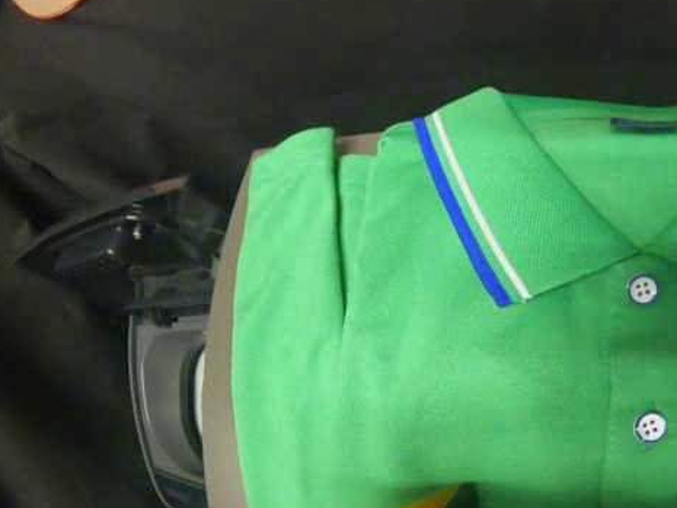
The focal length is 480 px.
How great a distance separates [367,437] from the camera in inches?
6.97

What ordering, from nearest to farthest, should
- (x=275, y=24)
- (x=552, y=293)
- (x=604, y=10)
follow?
(x=552, y=293)
(x=604, y=10)
(x=275, y=24)

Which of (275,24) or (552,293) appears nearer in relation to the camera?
(552,293)

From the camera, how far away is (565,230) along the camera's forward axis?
0.539 feet

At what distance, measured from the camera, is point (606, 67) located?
1.790ft

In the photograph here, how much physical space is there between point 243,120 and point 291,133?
0.106 m

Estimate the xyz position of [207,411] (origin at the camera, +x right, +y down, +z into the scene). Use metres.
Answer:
(-0.127, 0.141, 0.390)

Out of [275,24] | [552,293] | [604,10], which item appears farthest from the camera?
[275,24]

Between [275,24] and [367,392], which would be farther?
[275,24]

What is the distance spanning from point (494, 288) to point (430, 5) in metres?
0.523

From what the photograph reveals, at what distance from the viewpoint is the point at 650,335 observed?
0.134 meters

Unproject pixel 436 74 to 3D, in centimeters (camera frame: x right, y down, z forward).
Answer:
(11.6, -30.6, 66.9)

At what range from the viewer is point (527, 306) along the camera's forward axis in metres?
0.162

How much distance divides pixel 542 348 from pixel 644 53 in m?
0.576

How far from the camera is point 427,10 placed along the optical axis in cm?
54.7

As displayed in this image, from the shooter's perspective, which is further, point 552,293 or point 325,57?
point 325,57

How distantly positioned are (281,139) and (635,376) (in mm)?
902

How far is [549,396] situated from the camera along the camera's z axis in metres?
0.145

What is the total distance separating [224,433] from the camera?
0.370m

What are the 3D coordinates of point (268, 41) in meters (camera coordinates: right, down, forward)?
(-0.150, -0.356, 0.664)

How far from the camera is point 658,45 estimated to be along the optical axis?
18.51 inches

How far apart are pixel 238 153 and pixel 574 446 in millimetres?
999

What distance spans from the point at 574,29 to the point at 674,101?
0.223 m
